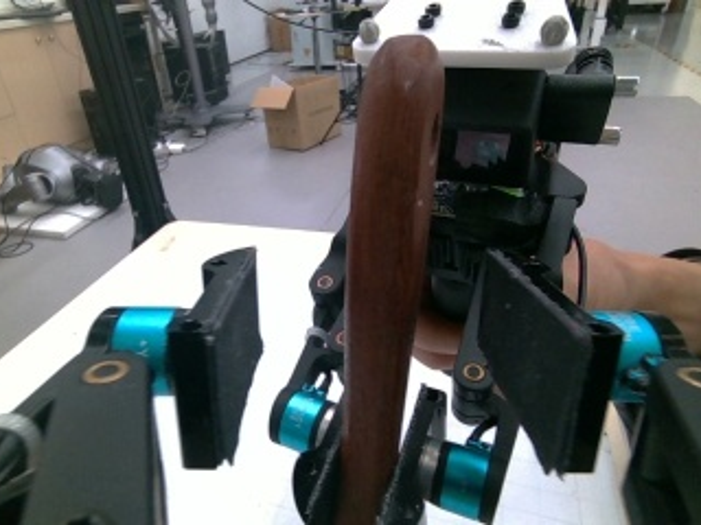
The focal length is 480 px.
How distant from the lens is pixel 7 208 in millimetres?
2191

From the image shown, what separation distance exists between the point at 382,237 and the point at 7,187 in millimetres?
2705

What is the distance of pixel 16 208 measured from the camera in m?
2.206

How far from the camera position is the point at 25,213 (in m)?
2.188

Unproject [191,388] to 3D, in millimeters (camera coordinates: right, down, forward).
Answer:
(-23, 19, 69)

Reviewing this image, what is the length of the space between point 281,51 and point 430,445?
5.994 meters

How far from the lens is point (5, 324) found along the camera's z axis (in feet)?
5.010

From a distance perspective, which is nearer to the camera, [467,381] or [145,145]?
[467,381]

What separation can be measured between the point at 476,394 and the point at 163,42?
414.2 cm

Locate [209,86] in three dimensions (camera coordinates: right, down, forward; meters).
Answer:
(-1.183, -1.473, 3.902)

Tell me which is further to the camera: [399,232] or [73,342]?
[73,342]

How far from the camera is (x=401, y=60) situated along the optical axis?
68 millimetres

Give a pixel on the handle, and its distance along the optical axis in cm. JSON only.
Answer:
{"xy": [391, 239], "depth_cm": 7.3}

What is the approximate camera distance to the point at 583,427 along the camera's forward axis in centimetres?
6.8

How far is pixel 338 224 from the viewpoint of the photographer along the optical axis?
2055mm

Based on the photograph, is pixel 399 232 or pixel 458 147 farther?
pixel 458 147

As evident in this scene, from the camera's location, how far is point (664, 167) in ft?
8.055

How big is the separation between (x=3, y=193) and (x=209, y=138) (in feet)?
4.377
